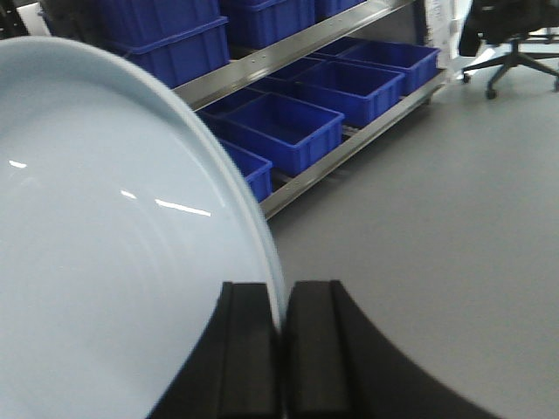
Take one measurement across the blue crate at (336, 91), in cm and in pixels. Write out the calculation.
Real size ~ 58.7 cm
Opposite edges: (297, 84), (396, 102)
Size in the image = sqrt((396 - 297)**2 + (102 - 84)**2) = 101 px
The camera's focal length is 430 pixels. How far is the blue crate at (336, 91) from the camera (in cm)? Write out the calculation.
Depth = focal length * real size / size in the image = 430 * 58.7 / 101 = 249.9 cm
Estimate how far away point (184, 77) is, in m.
1.554
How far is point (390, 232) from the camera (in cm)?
172.0
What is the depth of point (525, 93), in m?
2.473
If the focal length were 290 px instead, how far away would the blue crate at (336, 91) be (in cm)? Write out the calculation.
Depth = focal length * real size / size in the image = 290 * 58.7 / 101 = 168.5 cm
